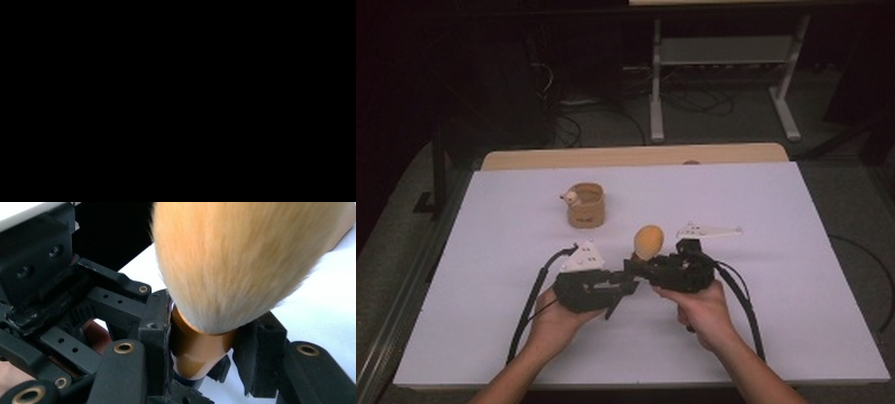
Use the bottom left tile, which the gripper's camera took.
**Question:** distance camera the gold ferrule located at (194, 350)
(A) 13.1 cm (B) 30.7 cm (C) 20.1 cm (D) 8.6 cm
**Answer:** D

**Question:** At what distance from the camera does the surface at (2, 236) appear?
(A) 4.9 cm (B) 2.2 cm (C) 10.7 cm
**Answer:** C

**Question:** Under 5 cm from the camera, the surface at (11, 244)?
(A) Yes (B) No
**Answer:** B

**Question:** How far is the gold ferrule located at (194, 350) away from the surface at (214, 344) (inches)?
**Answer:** 0.3 in

